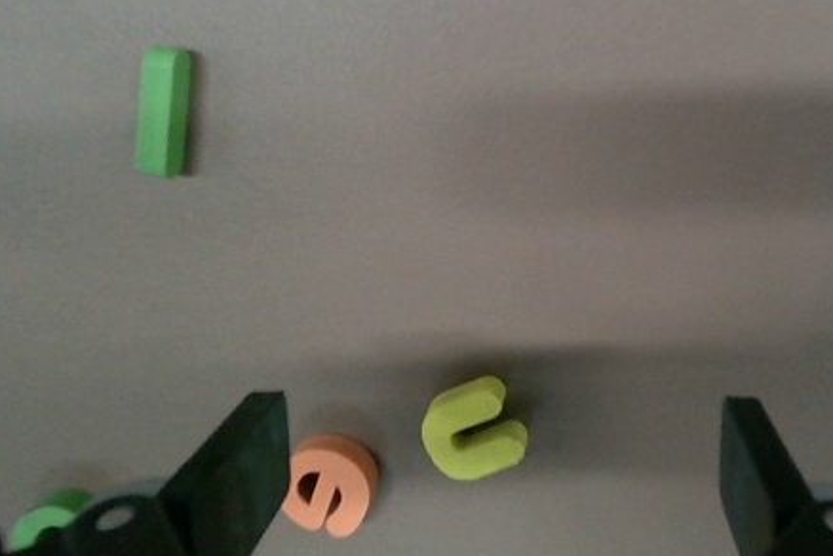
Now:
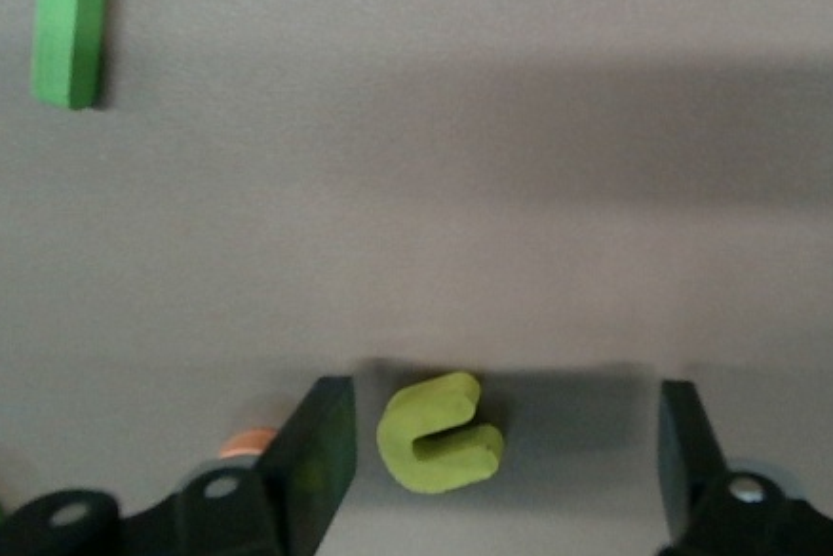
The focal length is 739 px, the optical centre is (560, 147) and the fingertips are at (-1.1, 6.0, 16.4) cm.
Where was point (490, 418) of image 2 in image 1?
[515, 413]
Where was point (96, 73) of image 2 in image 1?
[184, 147]
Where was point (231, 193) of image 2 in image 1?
[293, 237]
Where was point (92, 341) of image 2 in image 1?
[183, 366]
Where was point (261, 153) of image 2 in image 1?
[318, 203]
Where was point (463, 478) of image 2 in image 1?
[495, 465]
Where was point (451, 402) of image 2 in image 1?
[482, 401]
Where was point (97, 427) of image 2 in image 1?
[188, 438]
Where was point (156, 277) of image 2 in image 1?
[235, 309]
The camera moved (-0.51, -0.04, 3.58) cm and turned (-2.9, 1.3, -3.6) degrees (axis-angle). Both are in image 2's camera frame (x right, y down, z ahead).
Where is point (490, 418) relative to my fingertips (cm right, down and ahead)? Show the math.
In image 1: (515, 413)
Lens distortion: small
Corrected for the turn = (515, 413) rotated by (2.9, -1.3, 3.6) degrees = (484, 368)
Parallax in y = 368 − 418 = -50 px
Pixels from centre = 368 − 147 = 221 px
Depth = (focal length × move down − pixels from centre × move ahead) ÷ parallax = (739 × (-0.04) − 221 × 3.58) ÷ (-50) = (-29.56 − 791.18) ÷ (-50) = -820.74 ÷ (-50) = 16.4 cm
Right of the camera = (x − centre x) × depth ÷ focal length = (490 − 560) × 16.4 ÷ 739 = -1.6 cm
Down from the camera = (y − centre y) × depth ÷ focal length = (418 − 147) × 16.4 ÷ 739 = 6.0 cm
Offset = (right, down, depth) − fingertips = (-1.6, 6.0, 16.4) − (-1.1, 6.0, 16.4) = (-0.5, 0.0, 0.0) cm
Would closing now pinch that exact spot? yes
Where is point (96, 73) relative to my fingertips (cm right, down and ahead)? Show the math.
In image 1: (184, 147)
Lens distortion: small
Corrected for the turn = (184, 147) rotated by (2.9, -1.3, 3.6) degrees = (164, 85)
Parallax in x = 164 − 96 = 68 px
Pixels from centre = 164 − 560 = -396 px
Depth = (focal length × move right − pixels from centre × move ahead) ÷ parallax = (739 × (-0.51) − (-396) × 3.58) ÷ 68 = (-376.89 − (-1417.68)) ÷ 68 = 1040.79 ÷ 68 = 15.3 cm
Right of the camera = (x − centre x) × depth ÷ focal length = (96 − 560) × 15.3 ÷ 739 = -9.6 cm
Down from the camera = (y − centre y) × depth ÷ focal length = (73 − 147) × 15.3 ÷ 739 = -1.5 cm
Offset = (right, down, depth) − fingertips = (-9.6, -1.5, 15.3) − (-1.1, 6.0, 16.4) = (-8.5, -7.5, -1.1) cm
Would closing now pinch that exact spot? no
